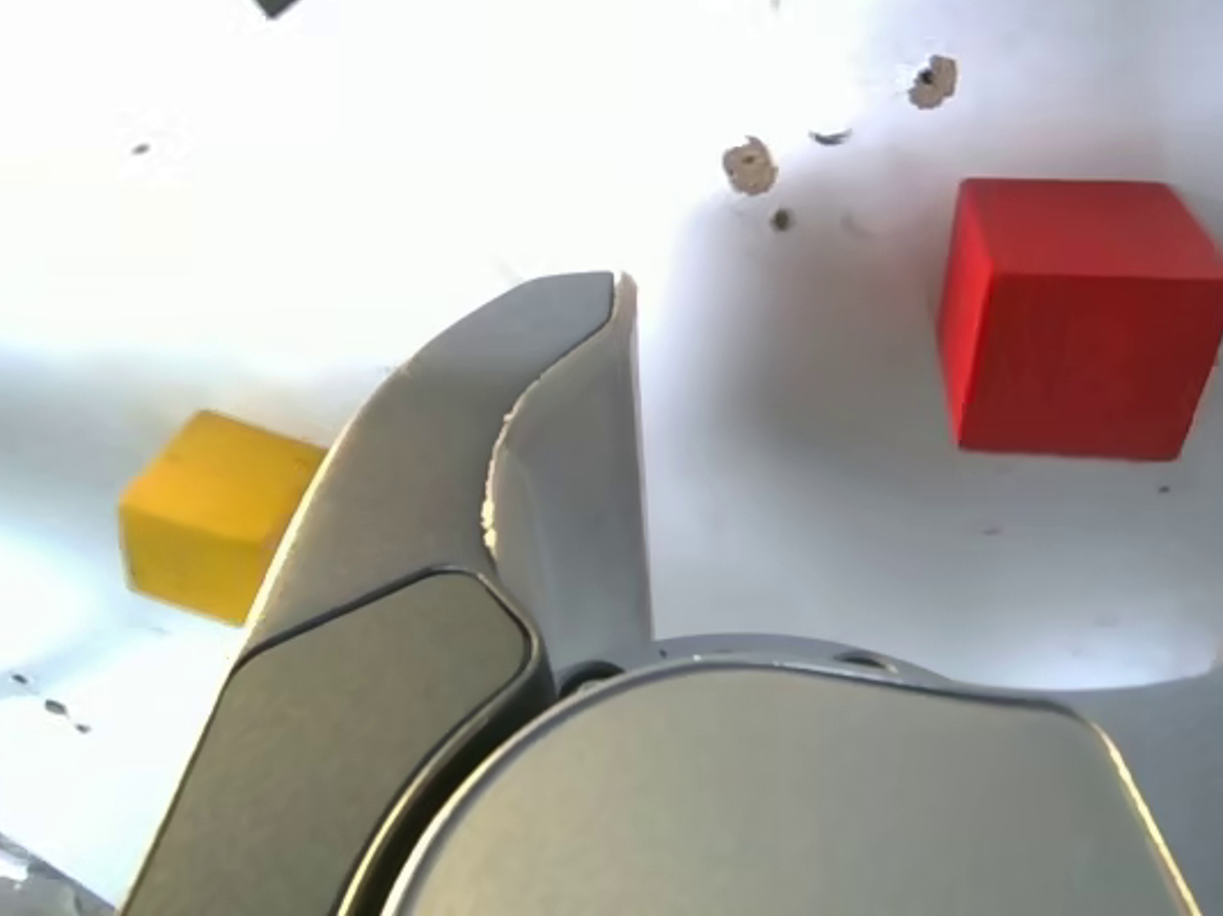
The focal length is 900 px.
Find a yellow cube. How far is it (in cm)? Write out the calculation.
Pixel: (207, 514)
Endpoints: (165, 598), (248, 425)
Span in pixels = sqrt((248 - 165)**2 + (598 - 425)**2) = 192 px
True span ~ 5.3 cm
Depth = focal length * true span / span in pixels = 900 * 5.3 / 192 = 24.8 cm
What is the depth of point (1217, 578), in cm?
22.8
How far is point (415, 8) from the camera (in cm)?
18.3
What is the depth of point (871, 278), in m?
0.198
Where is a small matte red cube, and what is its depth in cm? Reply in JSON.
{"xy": [1086, 296], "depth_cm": 14.7}
